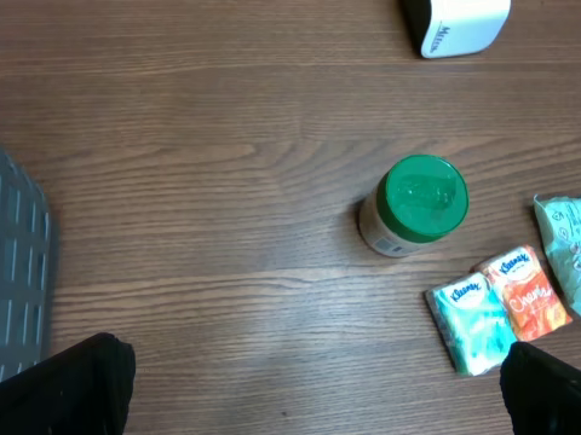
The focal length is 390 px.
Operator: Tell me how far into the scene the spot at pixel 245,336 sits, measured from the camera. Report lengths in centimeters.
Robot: 32.9 cm
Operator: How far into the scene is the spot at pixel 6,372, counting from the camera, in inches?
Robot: 9.7 in
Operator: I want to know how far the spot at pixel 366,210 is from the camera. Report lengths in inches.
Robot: 13.1 in
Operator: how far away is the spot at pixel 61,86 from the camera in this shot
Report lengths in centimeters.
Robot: 38.3 cm
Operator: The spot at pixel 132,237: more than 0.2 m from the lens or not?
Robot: yes
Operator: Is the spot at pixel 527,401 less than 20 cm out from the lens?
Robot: yes
